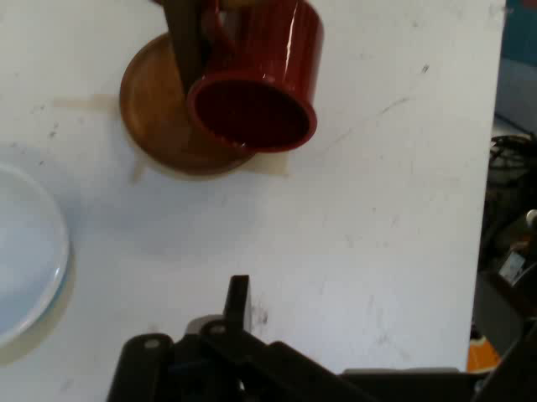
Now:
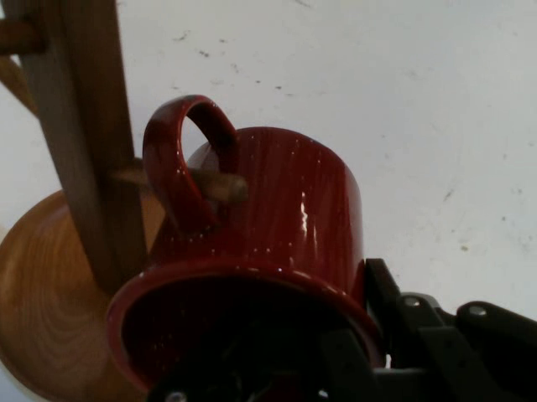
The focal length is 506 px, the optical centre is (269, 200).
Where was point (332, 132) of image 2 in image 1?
out of view
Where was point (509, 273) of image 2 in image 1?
[449, 35]
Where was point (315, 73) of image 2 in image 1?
out of view
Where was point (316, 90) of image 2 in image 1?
out of view
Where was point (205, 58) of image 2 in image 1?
out of view
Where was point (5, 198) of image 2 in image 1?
[95, 72]
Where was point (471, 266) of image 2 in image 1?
[421, 37]
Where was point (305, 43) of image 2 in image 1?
out of view
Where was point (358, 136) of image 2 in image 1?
out of view
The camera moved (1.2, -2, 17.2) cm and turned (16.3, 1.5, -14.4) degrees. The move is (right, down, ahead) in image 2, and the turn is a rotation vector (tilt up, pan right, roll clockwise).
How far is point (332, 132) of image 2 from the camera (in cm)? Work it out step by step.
Match in image 1: out of view, so can't triangulate
Estimated depth ~ 42.0 cm
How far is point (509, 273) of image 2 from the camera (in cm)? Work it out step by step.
Match in image 1: (449, 35)
Lens distortion: small
Corrected for the turn = (449, 35) rotated by (-16.3, -1.5, 14.4) degrees = (444, 229)
Shift in x = 444 - 509 = -65 px
Pixels from centre = 444 - 269 = 175 px
Depth = (focal length * move right - pixels from centre * move ahead) / shift = (506 * 1.2 - 175 * 17.2) / (-65) = (607.2 - 3010) / (-65) = -2402.8 / (-65) = 37.0 cm
